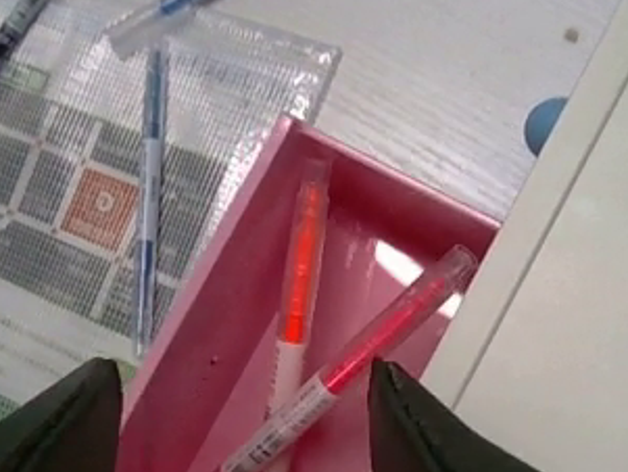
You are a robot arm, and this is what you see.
1. How far is it from the surface at [364, 184] over to the surface at [514, 74], in meters?
0.161m
2. Depth of the surface at [364, 184] minus depth of the surface at [42, 425], in meters?
0.128m
3. Compute the depth of the surface at [514, 74] in camera coordinates. [meters]
0.366m
4. Compute the depth of the surface at [399, 26] in camera coordinates. [meters]
0.381m
5. Let me know the depth of the surface at [61, 118]. [meters]
0.407m
